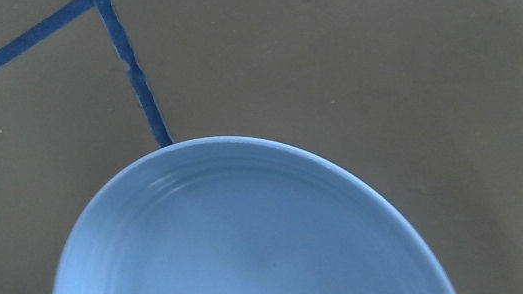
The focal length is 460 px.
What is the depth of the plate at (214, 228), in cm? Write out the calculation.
Real size: about 15.7 cm
Edges: (70, 235), (418, 235)
Size in pixels = 418 - 70 = 348 px
Distance = focal length * real size / size in pixels = 460 * 15.7 / 348 = 20.8 cm
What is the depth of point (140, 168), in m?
0.21
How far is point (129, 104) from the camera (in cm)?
24.4
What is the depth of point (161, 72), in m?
0.24
